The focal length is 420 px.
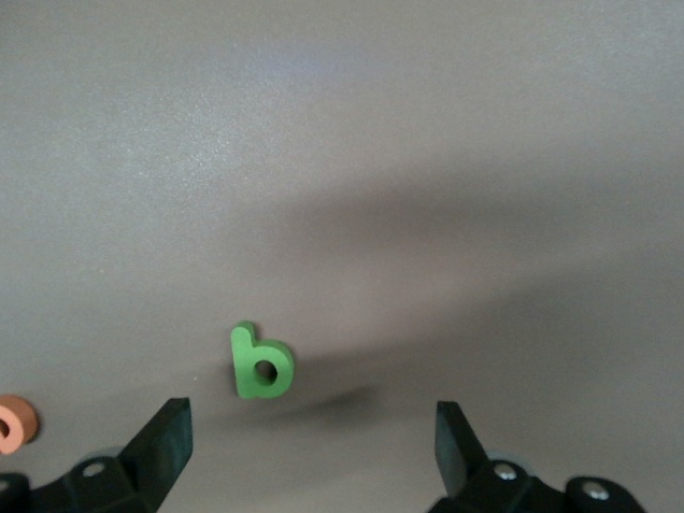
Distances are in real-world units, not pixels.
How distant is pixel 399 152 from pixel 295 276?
0.066m

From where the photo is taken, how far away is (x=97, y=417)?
187mm

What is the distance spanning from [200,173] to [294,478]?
5.62 inches

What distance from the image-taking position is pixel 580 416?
0.608ft

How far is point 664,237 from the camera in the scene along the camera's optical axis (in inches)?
6.73

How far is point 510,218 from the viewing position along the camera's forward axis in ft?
0.557

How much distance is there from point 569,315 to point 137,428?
0.651 ft

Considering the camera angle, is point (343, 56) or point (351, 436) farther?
point (351, 436)

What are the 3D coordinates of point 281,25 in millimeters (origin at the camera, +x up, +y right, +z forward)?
(88, -23, 158)

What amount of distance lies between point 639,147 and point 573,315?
73mm

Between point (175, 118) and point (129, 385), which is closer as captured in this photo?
point (175, 118)

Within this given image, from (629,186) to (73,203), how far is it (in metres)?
0.228

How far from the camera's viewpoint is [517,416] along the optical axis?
0.186m

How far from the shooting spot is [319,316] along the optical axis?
0.178 m

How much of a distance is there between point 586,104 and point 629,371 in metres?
0.117

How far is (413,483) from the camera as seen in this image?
19.2 centimetres

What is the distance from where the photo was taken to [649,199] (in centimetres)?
16.8

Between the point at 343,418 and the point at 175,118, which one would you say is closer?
the point at 175,118

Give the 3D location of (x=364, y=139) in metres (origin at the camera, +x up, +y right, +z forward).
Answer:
(0.046, 0.009, 0.165)

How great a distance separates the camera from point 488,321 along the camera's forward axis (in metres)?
0.178

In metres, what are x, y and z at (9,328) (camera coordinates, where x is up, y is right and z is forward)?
(-0.031, -0.145, 0.180)
